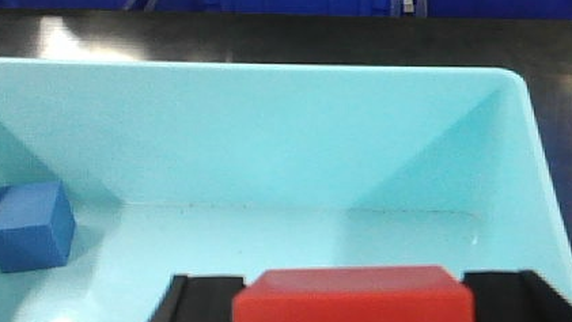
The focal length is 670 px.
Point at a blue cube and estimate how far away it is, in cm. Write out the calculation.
Position in the image: (29, 228)
Edges: (24, 185), (33, 267)
Span in pixels = √((33 − 24)² + (267 − 185)²) = 82 px
True span ≈ 4.5 cm
Distance from the camera = focal length × true span ÷ span in pixels = 670 × 4.5 ÷ 82 = 36.8 cm
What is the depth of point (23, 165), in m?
0.394
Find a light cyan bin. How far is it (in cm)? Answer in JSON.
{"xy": [243, 170], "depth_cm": 39.5}
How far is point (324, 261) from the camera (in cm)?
38.0
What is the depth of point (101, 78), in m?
0.362
